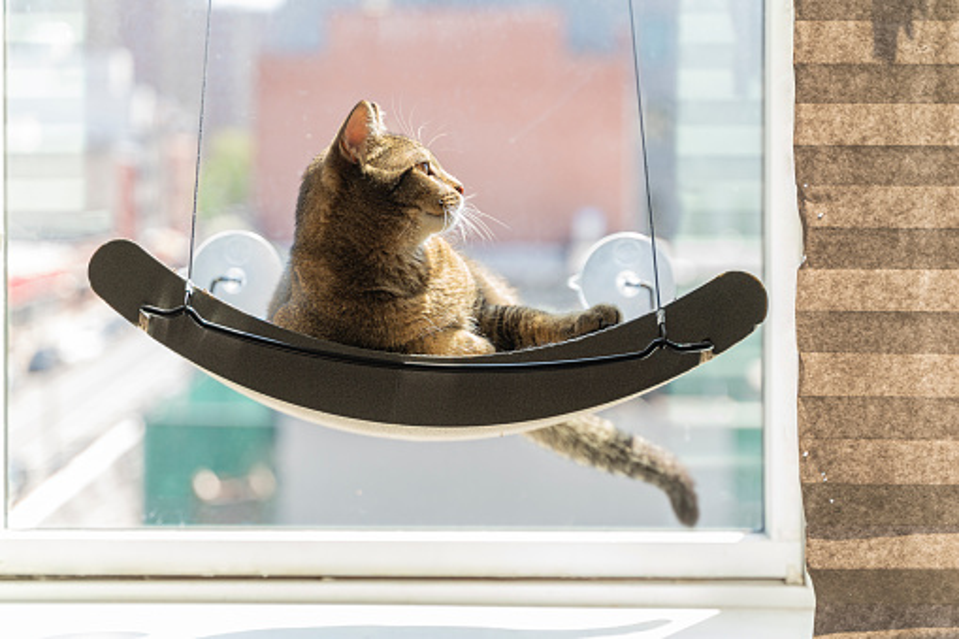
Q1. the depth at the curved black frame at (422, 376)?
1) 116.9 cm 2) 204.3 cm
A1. 1) 116.9 cm

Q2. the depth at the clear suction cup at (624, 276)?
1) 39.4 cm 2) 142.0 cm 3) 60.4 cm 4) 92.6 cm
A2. 2) 142.0 cm

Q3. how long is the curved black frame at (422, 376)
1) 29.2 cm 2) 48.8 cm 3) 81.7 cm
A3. 2) 48.8 cm

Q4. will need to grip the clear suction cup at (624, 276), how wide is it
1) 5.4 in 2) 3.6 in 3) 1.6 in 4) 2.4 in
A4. 2) 3.6 in

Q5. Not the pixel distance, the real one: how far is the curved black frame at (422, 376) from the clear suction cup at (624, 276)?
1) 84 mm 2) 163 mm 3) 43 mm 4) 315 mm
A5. 4) 315 mm

